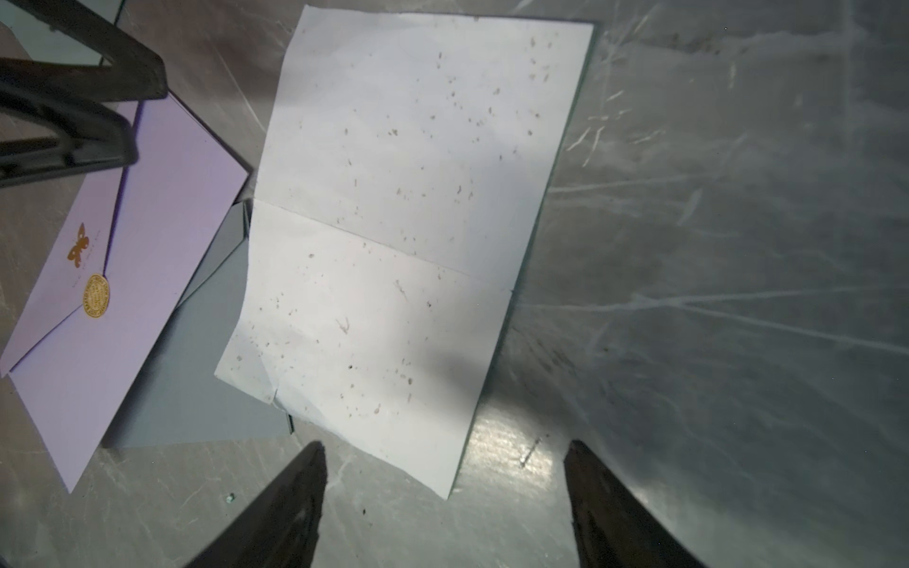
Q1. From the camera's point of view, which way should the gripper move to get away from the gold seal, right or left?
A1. Right

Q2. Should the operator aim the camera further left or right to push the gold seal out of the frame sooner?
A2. Right

